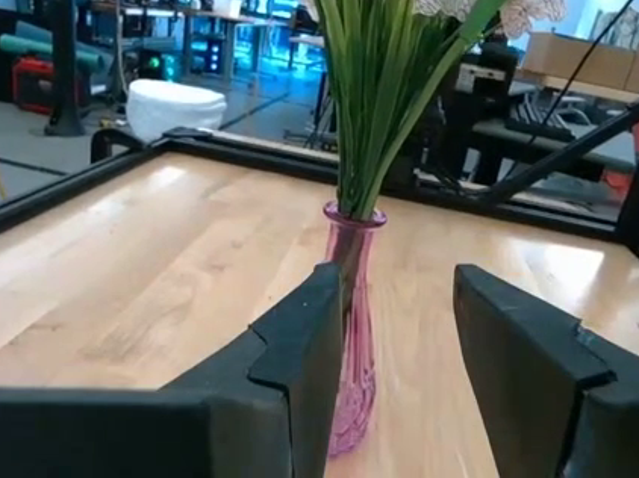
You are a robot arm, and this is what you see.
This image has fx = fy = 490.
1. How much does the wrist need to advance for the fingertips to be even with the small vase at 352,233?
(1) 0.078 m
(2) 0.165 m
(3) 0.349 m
1
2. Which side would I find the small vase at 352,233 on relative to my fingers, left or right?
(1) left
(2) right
1
